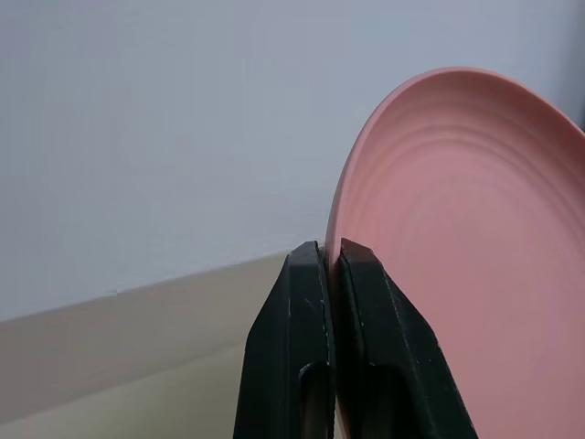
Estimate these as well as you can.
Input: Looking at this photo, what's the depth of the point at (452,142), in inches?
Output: around 6.2 in
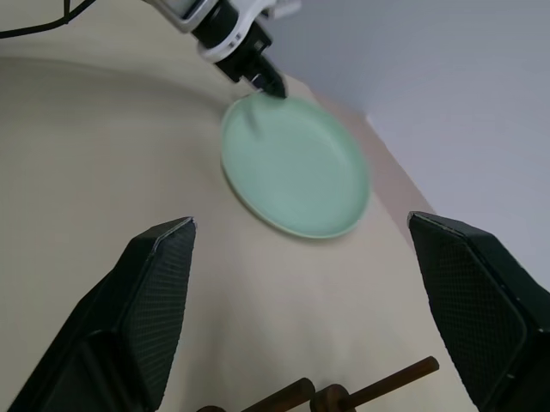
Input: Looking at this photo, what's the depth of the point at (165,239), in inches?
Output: around 3.1 in
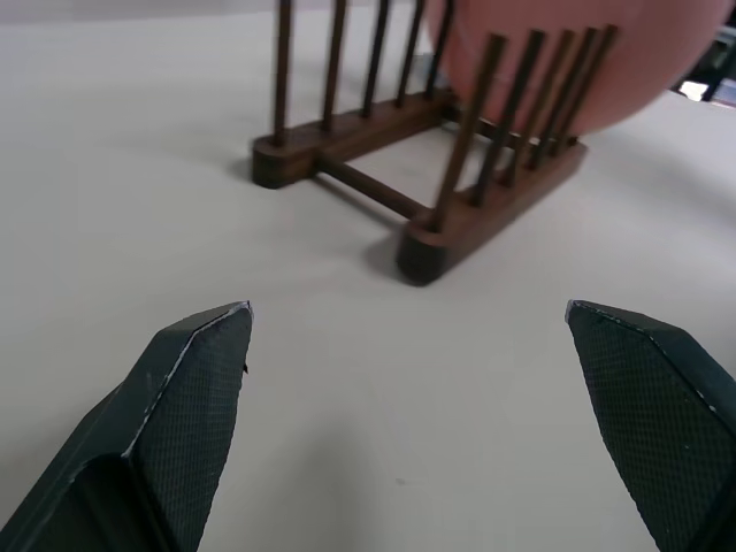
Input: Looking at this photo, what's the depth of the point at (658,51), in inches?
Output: around 9.8 in
